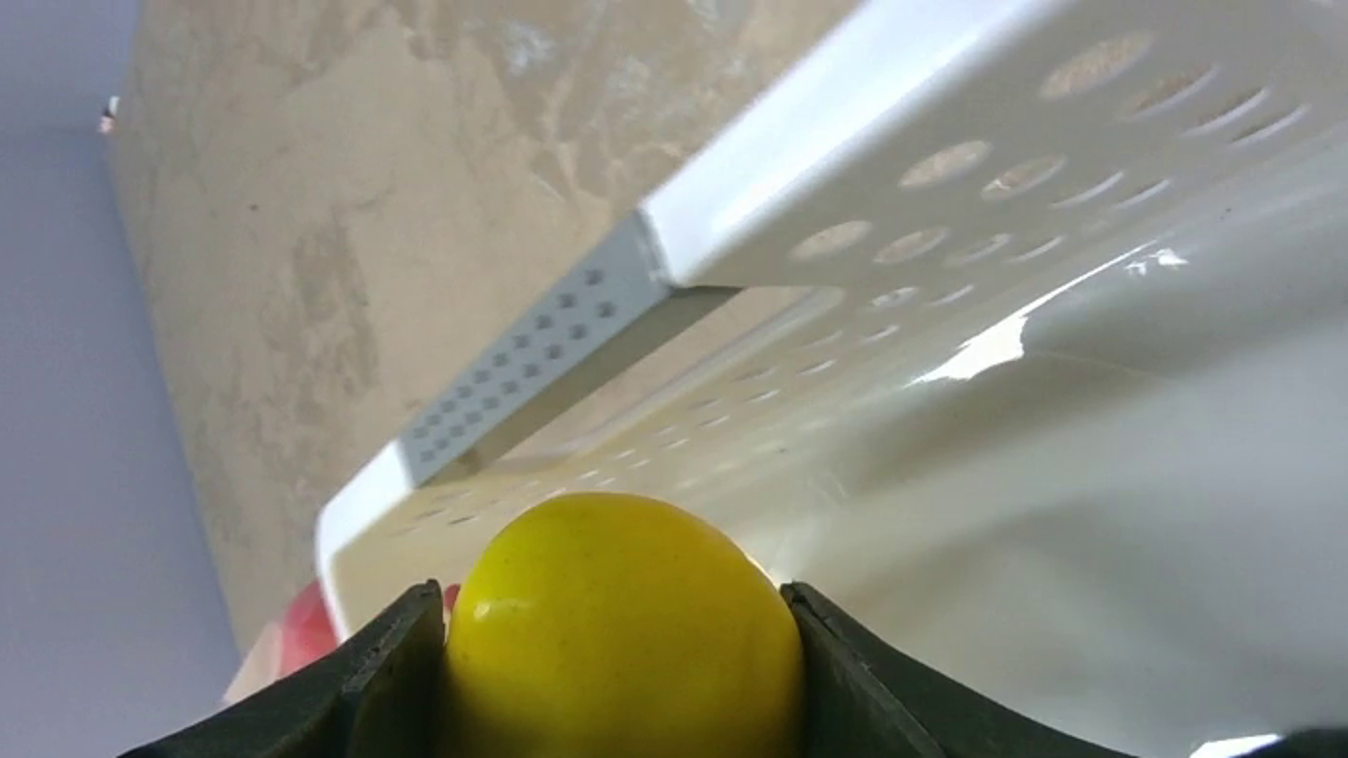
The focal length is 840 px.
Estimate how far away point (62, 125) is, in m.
0.657
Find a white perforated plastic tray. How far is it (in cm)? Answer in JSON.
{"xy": [1061, 436], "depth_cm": 14.5}
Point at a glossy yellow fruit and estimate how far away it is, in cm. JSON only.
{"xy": [620, 730], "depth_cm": 11.1}
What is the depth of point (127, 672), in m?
0.627
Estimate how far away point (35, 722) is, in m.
0.588
